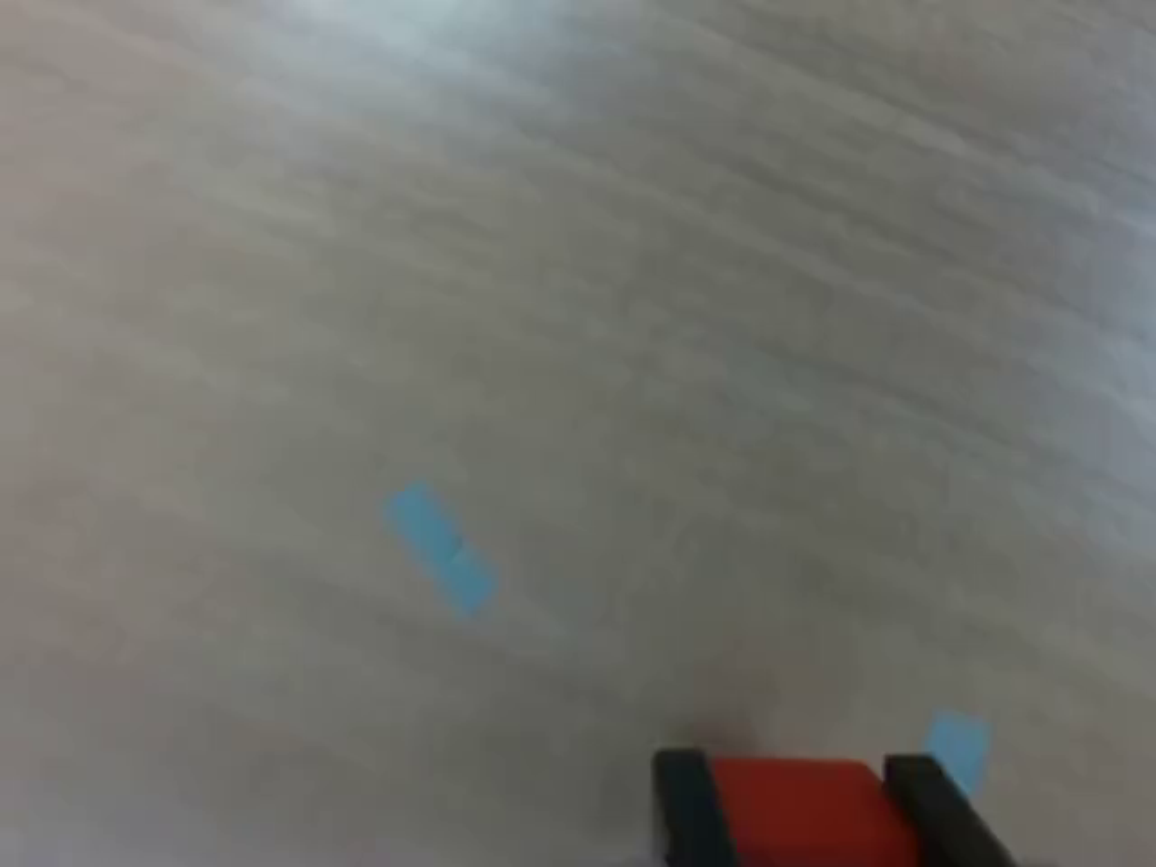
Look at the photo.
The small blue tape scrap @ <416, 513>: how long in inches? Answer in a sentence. The estimate for the length of the small blue tape scrap @ <416, 513> is 0.9in.
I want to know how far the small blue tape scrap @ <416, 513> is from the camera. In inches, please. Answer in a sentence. The camera sees the small blue tape scrap @ <416, 513> at a depth of 7.2in.
